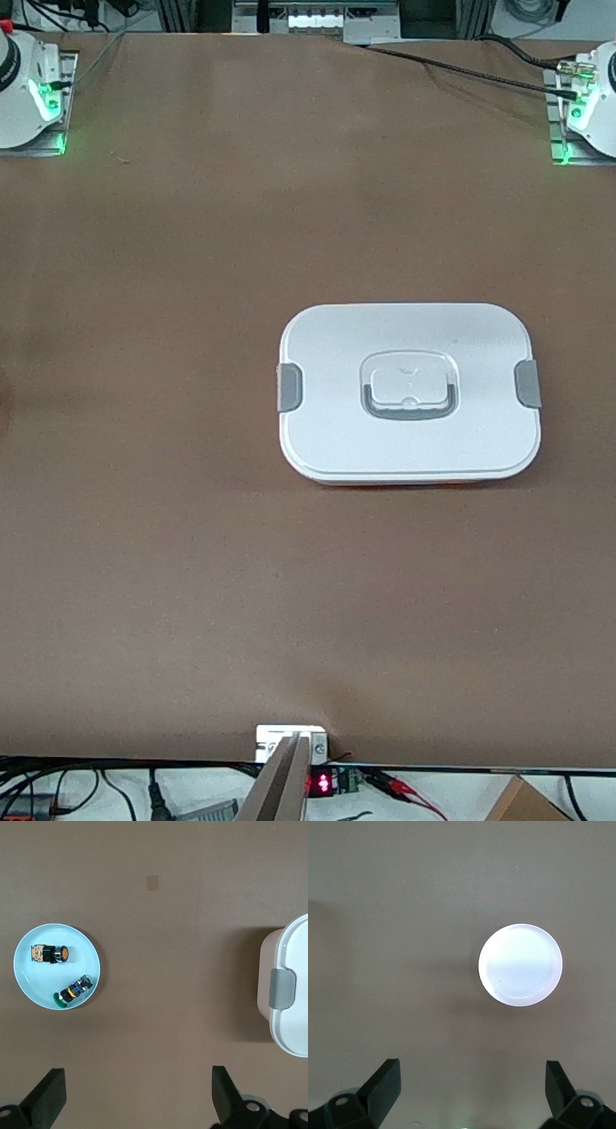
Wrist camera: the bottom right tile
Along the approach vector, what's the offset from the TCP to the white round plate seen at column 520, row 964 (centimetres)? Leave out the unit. 40.1
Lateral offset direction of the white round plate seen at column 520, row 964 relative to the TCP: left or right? right
